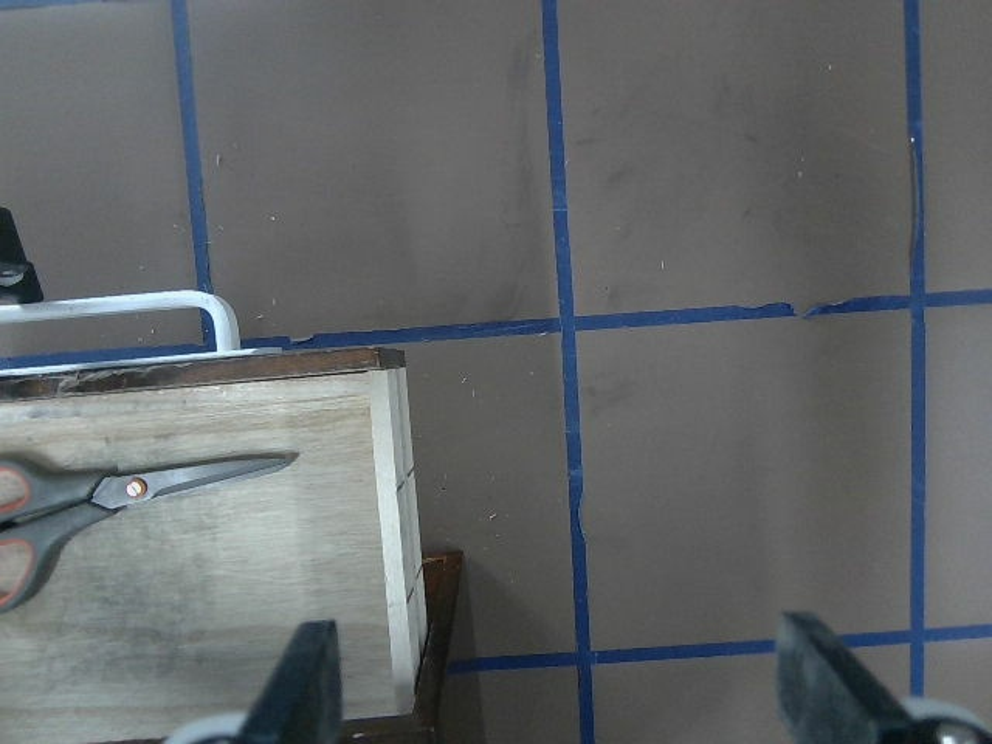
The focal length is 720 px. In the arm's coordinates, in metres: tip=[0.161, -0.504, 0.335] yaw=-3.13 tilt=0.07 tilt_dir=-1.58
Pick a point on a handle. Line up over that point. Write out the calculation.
Handle: pixel (33, 546)
Going straight down, the gripper lands at: (520, 440)
Error right in the picture ≈ -0.254 m
Error up in the picture ≈ -0.033 m
Picture right, in the arm's axes = (cos(yaw), sin(yaw)) = (cos(-3.13), sin(-3.13)) = (-1.000, -0.012)
Picture up, in the arm's axes = (-sin(yaw), cos(yaw)) = (0.012, -1.000)
Move = error right × picture right + error up × picture up = -0.254 × (-1.000, -0.012) + (-0.033) × (0.012, -1.000) = (0.254, 0.036) m
New position = tip + move = (0.161, -0.504) + (0.254, 0.036) = (0.415, -0.468) m
Length of the move = √(0.254² + 0.036²) = 0.257 m
Lined up to begin with (within 0.02 m)? 0.257 ≥ 0.02, so no
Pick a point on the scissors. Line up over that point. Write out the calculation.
Scissors: pixel (53, 504)
Going straight down, the gripper lands at: (520, 440)
Error right in the picture ≈ -0.243 m
Error up in the picture ≈ -0.012 m
Picture right, in the arm's axes = (cos(yaw), sin(yaw)) = (cos(-3.13), sin(-3.13)) = (-1.000, -0.012)
Picture up, in the arm's axes = (-sin(yaw), cos(yaw)) = (0.012, -1.000)
Move = error right × picture right + error up × picture up = -0.243 × (-1.000, -0.012) + (-0.012) × (0.012, -1.000) = (0.243, 0.015) m
New position = tip + move = (0.161, -0.504) + (0.243, 0.015) = (0.404, -0.489) m
Length of the move = √(0.243² + 0.015²) = 0.243 m
Lined up to begin with (within 0.02 m)? 0.243 ≥ 0.02, so no
